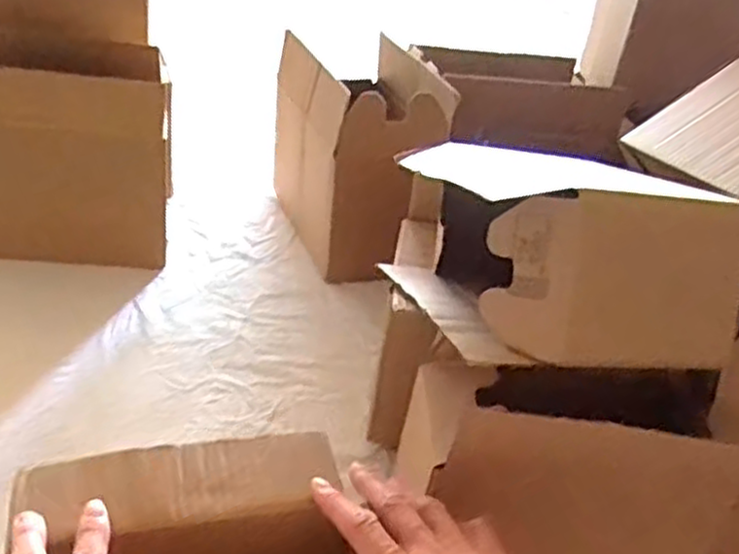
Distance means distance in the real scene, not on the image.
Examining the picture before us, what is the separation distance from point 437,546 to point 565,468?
0.104 metres

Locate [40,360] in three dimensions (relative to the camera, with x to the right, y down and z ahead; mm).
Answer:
(-310, 78, 713)

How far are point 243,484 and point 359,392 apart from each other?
0.286 m

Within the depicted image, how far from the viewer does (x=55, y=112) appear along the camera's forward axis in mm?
783

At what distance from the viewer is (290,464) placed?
1.530ft

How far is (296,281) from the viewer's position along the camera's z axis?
869 mm

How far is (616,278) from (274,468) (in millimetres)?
237

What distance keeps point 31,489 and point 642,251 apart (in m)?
0.382

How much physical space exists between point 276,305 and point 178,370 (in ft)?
0.475

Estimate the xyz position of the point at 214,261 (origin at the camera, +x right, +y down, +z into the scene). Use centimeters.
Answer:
(-18.3, -1.8, 89.3)

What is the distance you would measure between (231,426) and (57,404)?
0.154 m

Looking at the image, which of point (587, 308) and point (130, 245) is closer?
point (587, 308)

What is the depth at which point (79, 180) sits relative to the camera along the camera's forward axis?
0.811m

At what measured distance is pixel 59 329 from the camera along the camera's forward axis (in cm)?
75.5

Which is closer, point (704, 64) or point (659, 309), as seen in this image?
point (659, 309)

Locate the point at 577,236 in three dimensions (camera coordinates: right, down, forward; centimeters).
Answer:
(12.2, -2.4, 44.4)

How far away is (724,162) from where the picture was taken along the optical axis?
24.23 inches

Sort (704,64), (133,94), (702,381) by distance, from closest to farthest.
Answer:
(702,381) → (133,94) → (704,64)

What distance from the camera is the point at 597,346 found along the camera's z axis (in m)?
0.450

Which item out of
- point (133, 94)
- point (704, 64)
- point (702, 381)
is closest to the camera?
point (702, 381)

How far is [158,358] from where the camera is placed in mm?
736

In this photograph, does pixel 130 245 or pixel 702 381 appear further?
pixel 130 245

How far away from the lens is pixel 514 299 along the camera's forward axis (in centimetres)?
46.0
